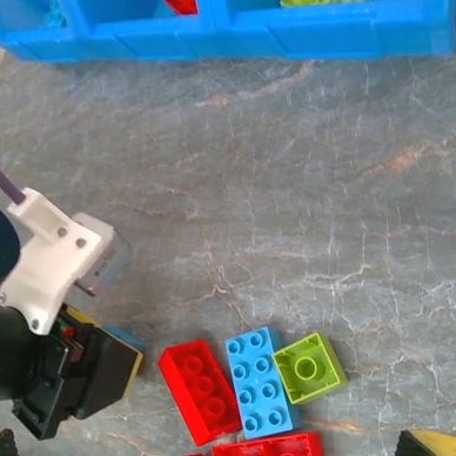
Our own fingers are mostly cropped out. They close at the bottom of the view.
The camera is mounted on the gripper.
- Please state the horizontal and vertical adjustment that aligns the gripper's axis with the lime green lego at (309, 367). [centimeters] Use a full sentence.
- The alignment correction needed for the lime green lego at (309, 367) in the gripper frame is 6.3 cm to the right and 9.6 cm down.
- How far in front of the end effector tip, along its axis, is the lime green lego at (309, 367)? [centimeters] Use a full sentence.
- The along-axis distance from the fingertips to the lime green lego at (309, 367) works out to 15.5 cm.
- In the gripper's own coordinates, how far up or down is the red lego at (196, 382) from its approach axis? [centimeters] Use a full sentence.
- The up/down move of the end effector in its own frame that lines it up with the red lego at (196, 382) is 11.8 cm down.
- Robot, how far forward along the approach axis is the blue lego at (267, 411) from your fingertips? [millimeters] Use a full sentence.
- For the fingertips to be even with the blue lego at (267, 411), the arm must advance 144 mm.
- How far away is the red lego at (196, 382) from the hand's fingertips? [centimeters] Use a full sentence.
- Distance from the claw tips to the red lego at (196, 382) is estimated at 20.7 cm.
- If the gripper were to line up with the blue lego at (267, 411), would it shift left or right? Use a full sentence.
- For alignment with the blue lego at (267, 411), the direction of travel is right.
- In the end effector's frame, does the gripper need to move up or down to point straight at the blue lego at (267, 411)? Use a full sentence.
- In the tool frame, the vertical direction toward the blue lego at (267, 411) is down.
